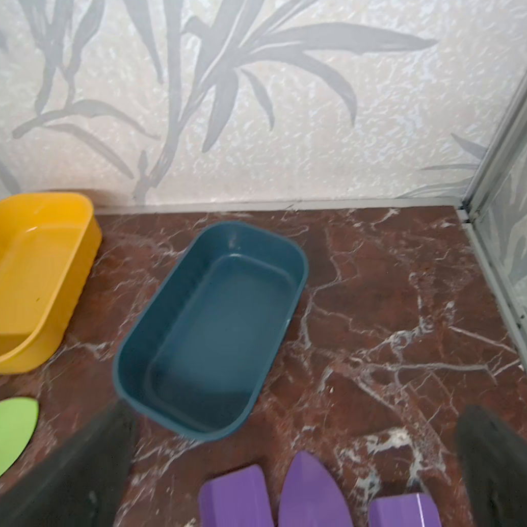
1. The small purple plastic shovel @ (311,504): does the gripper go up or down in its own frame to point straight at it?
down
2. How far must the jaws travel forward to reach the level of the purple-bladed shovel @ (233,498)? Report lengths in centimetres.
13.4 centimetres
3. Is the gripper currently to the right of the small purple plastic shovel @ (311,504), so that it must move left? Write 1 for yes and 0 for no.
0
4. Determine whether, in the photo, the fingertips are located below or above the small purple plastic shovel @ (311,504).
above
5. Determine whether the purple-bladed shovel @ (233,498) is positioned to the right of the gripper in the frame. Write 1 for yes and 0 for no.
0
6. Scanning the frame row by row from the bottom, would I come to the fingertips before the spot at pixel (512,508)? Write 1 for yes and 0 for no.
0
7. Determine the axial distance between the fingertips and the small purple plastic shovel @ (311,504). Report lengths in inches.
5.0 inches
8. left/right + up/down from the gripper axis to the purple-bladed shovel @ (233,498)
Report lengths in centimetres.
6.2 centimetres left and 30.4 centimetres down
